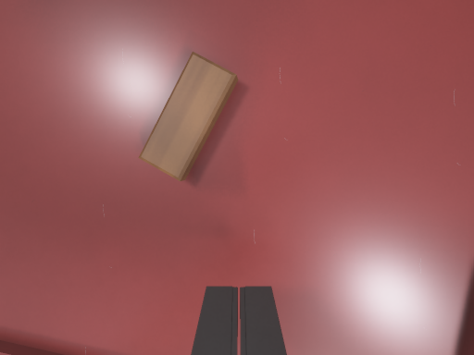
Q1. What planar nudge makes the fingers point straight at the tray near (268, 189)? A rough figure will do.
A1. 13 millimeters right / 19 millimeters up.

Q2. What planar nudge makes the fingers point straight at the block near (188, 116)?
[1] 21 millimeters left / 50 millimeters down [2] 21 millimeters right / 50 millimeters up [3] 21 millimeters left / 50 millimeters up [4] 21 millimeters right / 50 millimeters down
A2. 3

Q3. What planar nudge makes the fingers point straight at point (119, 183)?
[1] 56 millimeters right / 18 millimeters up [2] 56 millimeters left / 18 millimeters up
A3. 2

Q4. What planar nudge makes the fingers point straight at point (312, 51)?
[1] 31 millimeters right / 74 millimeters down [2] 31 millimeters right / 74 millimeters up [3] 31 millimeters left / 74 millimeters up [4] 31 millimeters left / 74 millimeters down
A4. 2

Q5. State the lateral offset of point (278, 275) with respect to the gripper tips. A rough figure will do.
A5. 18 millimeters right.

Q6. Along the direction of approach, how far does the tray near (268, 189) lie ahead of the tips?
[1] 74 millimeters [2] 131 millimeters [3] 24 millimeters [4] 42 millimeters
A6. 4

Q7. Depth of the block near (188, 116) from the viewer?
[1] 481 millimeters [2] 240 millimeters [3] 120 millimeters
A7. 3

